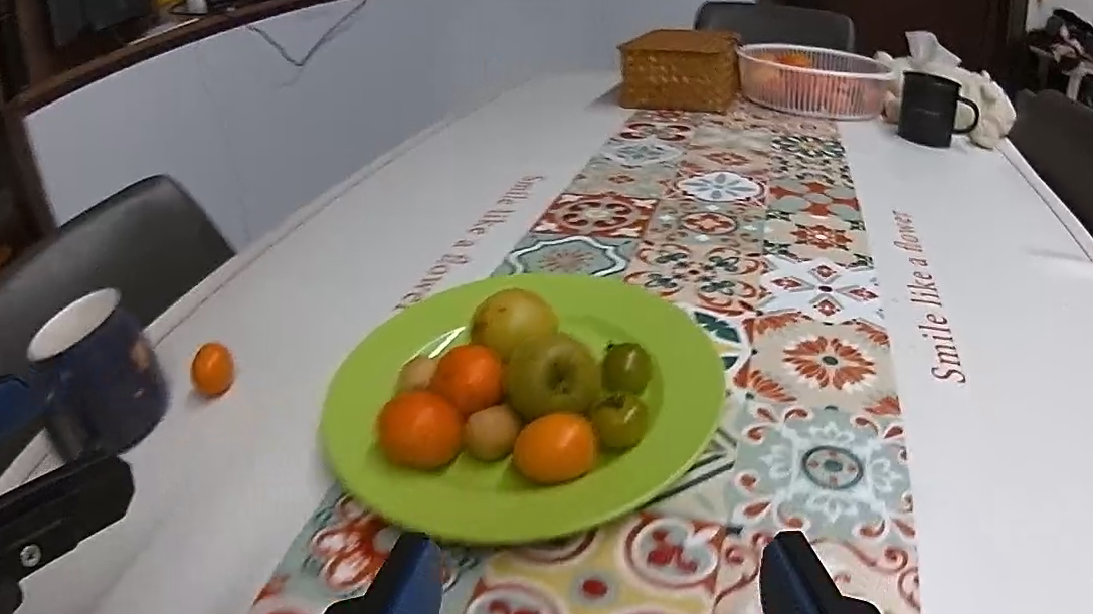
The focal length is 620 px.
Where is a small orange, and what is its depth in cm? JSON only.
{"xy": [421, 428], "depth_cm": 28.0}
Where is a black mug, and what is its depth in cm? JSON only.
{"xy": [930, 97], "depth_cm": 70.5}
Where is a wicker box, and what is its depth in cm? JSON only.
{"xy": [673, 65], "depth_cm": 80.8}
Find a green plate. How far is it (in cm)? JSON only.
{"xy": [472, 500], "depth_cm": 27.5}
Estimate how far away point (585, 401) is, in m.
0.300
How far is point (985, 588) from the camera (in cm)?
23.2
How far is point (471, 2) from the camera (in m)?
1.688
